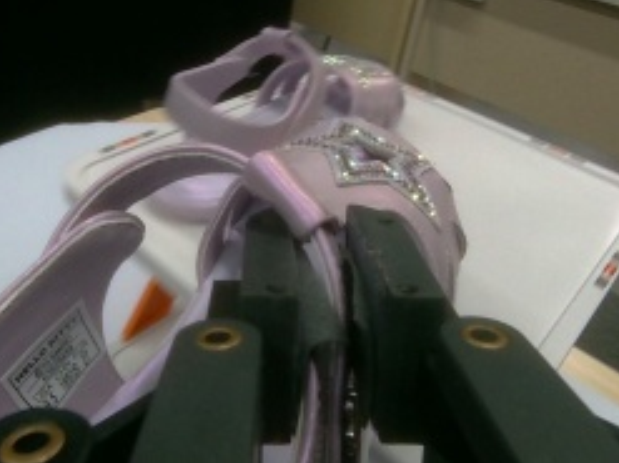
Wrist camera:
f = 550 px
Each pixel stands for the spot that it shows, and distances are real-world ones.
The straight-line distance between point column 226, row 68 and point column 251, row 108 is 77 millimeters.
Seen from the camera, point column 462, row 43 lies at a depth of 1601 millimeters.
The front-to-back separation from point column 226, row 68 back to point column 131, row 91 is 1012 millimeters.
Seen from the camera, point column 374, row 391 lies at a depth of 79 millimeters.
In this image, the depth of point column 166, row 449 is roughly 53 millimeters.
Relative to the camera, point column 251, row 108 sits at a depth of 348 millimeters.
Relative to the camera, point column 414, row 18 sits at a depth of 1633 millimeters.
